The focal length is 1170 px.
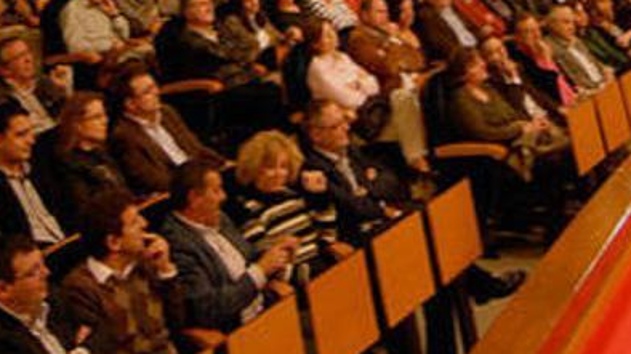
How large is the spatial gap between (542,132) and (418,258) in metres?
1.49

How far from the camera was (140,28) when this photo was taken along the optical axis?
5.52m

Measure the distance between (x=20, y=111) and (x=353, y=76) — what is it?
171cm

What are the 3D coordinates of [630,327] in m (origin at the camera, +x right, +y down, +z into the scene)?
(0.57, 0.27, 2.10)

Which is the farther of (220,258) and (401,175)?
(401,175)

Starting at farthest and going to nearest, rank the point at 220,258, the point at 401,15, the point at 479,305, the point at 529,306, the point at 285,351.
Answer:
the point at 401,15, the point at 479,305, the point at 220,258, the point at 285,351, the point at 529,306

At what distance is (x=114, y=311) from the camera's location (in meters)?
2.78

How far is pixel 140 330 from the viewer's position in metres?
2.82

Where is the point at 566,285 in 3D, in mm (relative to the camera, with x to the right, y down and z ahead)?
(440, 191, 2047)

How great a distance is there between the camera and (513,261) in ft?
14.8

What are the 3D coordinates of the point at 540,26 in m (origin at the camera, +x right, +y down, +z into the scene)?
(1.14, -0.76, 5.87)

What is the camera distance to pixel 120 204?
2860 mm

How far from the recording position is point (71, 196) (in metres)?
3.52

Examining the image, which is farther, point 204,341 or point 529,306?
point 204,341

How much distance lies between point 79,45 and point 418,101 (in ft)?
5.00

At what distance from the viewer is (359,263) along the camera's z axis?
9.51 ft

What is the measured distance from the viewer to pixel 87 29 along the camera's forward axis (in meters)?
5.12

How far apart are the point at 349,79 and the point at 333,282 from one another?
2083 millimetres

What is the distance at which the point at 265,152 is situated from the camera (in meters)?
3.55

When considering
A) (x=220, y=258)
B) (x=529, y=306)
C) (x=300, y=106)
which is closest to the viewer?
(x=529, y=306)

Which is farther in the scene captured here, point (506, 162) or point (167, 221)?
point (506, 162)

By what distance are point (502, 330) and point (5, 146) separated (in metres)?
1.99

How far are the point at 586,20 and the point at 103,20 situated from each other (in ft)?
8.83
